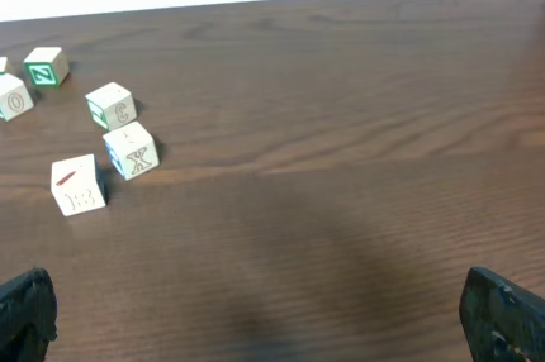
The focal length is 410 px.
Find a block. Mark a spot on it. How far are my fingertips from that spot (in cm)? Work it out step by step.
Where the fingertips would meet: at (250, 306), depth ≈ 9.5 cm
Block: at (79, 186), depth ≈ 28.9 cm
Forward = object depth − fingertip depth = 28.9 − 9.5 = 19.4 cm
Right of the fingertips ≈ -12.1 cm
Down from the fingertips ≈ -1.3 cm
Straight-line distance = √(forward² + right² + down²) = √(19.4² + (-12.1)² + (-1.3)²) = 22.9 cm
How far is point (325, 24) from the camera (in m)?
0.521
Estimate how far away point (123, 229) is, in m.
0.292
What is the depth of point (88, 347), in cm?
23.1
